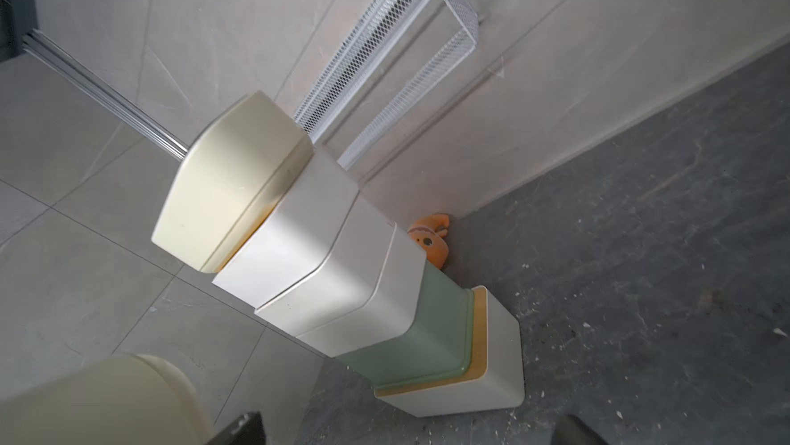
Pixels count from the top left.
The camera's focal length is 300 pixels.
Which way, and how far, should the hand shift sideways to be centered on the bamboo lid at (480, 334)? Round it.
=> right 8 cm
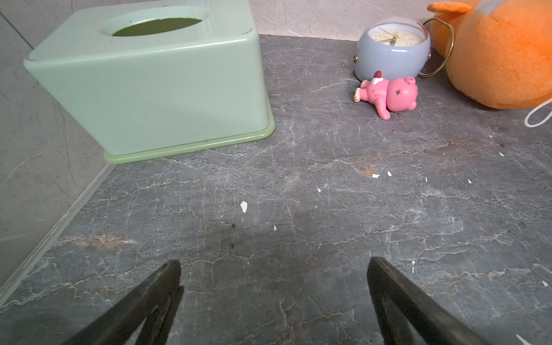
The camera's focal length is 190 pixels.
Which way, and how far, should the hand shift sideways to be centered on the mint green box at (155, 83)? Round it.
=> left 10 cm
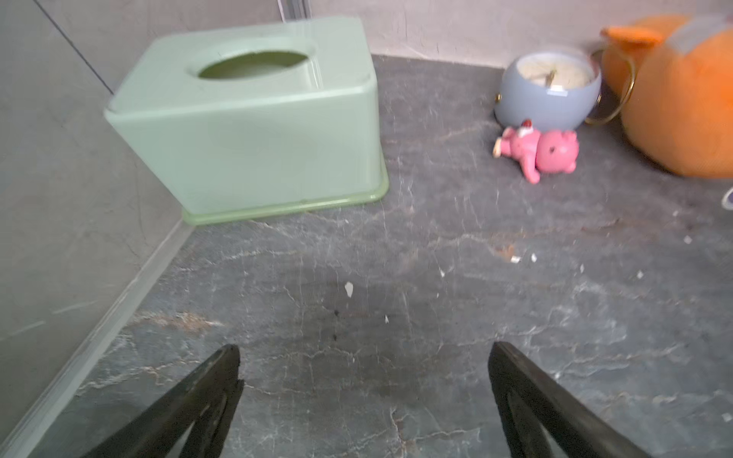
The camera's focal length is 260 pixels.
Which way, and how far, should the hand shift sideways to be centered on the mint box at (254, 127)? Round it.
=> left 8 cm
